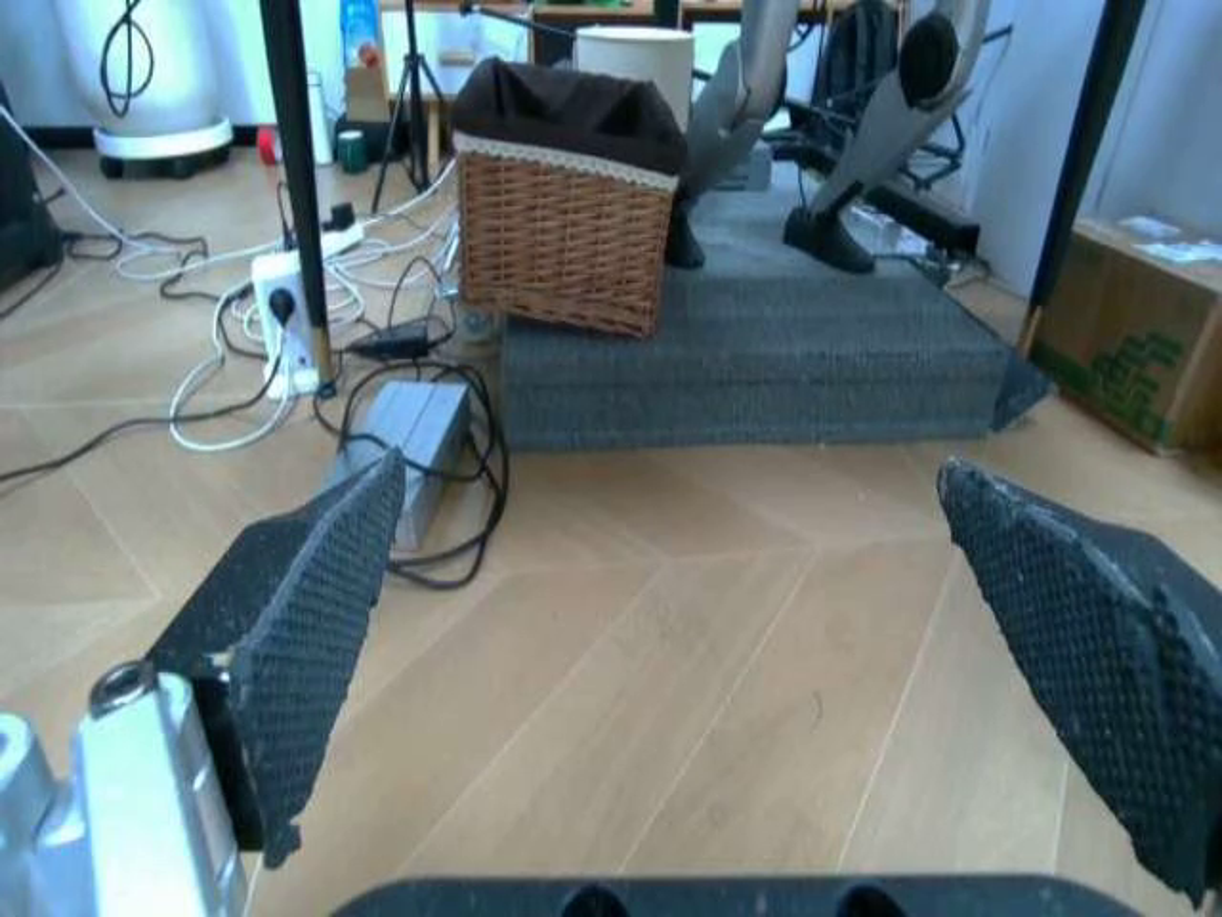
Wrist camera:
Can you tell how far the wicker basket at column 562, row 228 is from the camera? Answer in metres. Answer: The wicker basket at column 562, row 228 sits about 0.865 m away.
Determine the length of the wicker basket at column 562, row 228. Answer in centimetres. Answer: Around 28.8 cm long.
